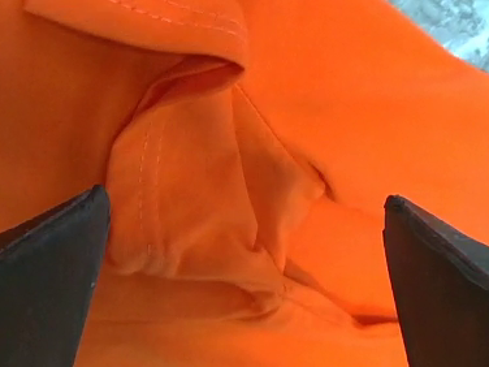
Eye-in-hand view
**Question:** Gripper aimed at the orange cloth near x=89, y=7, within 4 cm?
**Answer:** No

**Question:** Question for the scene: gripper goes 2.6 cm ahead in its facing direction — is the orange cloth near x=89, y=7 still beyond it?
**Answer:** Yes

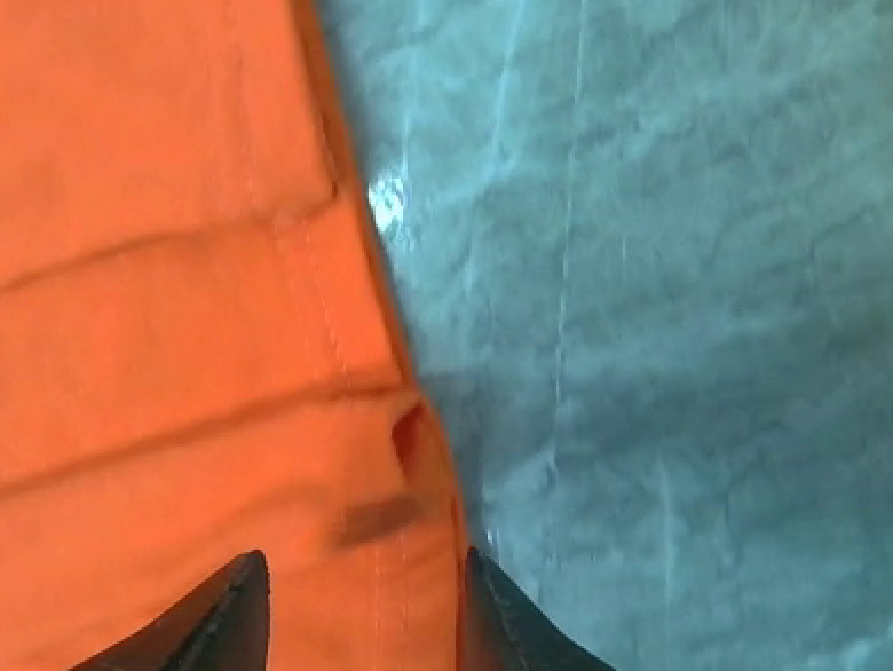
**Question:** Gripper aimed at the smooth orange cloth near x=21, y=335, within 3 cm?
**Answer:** No

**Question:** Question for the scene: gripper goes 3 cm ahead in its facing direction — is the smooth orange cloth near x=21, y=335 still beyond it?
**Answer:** Yes

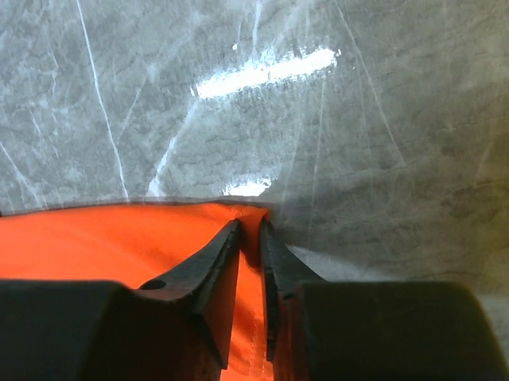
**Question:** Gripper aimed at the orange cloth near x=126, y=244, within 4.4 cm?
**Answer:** No

